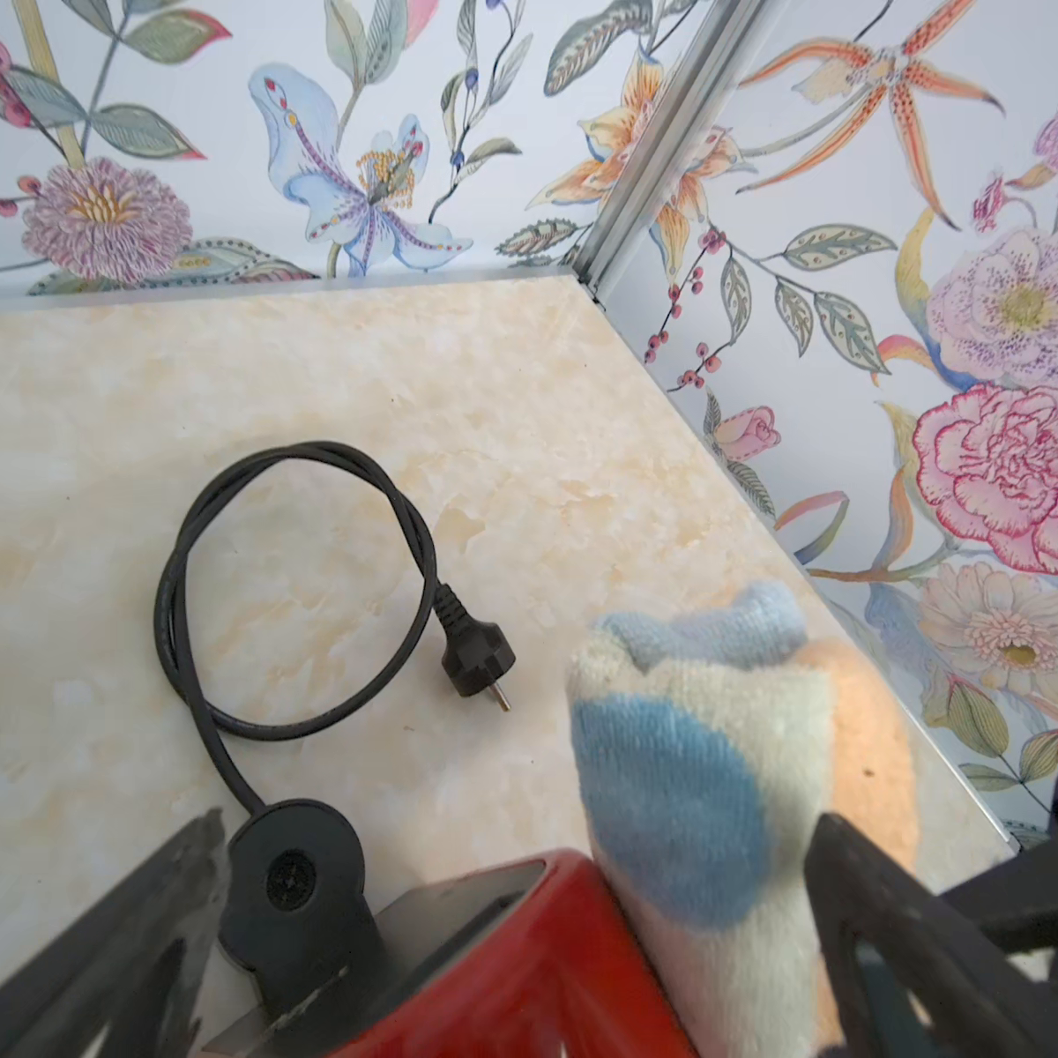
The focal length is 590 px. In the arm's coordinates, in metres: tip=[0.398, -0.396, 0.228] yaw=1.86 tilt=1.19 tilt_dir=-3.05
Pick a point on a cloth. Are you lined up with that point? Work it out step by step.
Cloth: pixel (699, 779)
Going straight down, the gripper lands at: (313, 953)
Gap right in the picture ≈ 0.027 m
Gap up in the picture ≈ 0.009 m
Picture right, in the arm's axes = (cos(yaw), sin(yaw)) = (cos(1.86), sin(1.86)) = (-0.285, 0.958)
Picture up, in the arm's axes = (-sin(yaw), cos(yaw)) = (-0.958, -0.285)
Move = gap right × picture right + gap up × picture up = 0.027 × (-0.285, 0.958) + 0.009 × (-0.958, -0.285) = (-0.016, 0.023) m
Target = tip + move = (0.398, -0.396) + (-0.016, 0.023) = (0.382, -0.373) m
Distance to move = √((-0.016)² + 0.023²) = 0.028 m
Lined up (within 0.02 m)? 0.028 ≥ 0.02, so no
